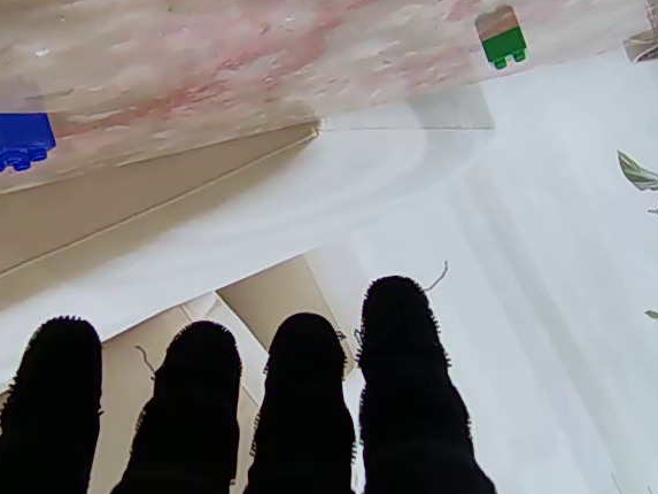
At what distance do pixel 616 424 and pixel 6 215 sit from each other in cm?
67.9

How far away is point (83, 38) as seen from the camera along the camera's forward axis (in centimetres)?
25.2

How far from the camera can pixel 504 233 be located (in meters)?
0.729

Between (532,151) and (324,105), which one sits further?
(532,151)

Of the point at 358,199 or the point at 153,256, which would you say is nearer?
the point at 153,256

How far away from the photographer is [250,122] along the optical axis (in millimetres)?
514

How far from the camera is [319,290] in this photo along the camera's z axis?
0.593m

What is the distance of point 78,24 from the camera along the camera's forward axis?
0.236 m

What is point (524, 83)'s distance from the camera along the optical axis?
0.795 m

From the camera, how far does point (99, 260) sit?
0.482 metres

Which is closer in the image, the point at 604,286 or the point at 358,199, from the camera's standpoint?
the point at 358,199

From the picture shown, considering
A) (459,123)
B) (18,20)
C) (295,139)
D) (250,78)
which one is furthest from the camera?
(459,123)

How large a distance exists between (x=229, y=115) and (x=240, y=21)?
0.566 feet

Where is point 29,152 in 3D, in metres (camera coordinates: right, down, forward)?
(-0.158, -0.050, 0.320)

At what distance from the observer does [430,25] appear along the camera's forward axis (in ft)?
1.364

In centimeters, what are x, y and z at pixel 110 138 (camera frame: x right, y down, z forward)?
(-14.8, -7.4, 41.5)

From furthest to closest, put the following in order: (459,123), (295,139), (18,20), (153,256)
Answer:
(459,123) → (295,139) → (153,256) → (18,20)

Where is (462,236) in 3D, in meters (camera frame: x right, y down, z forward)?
(0.144, -0.013, 0.696)

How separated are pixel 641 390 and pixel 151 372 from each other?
0.594 m

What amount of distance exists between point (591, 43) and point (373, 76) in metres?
0.328

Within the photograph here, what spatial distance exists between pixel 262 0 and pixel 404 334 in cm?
21.1

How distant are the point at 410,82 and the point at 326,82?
5.25 inches

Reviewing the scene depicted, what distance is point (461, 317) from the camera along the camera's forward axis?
67.0cm
